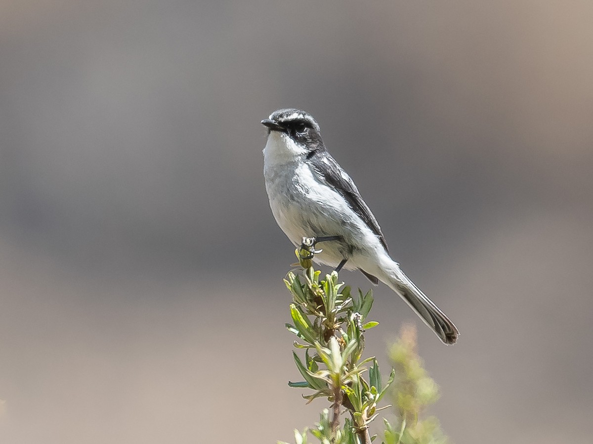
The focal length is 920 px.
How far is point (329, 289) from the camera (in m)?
0.27
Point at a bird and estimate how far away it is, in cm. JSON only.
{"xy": [332, 211], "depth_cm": 42.1}
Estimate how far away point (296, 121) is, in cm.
44.8
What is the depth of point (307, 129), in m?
0.46
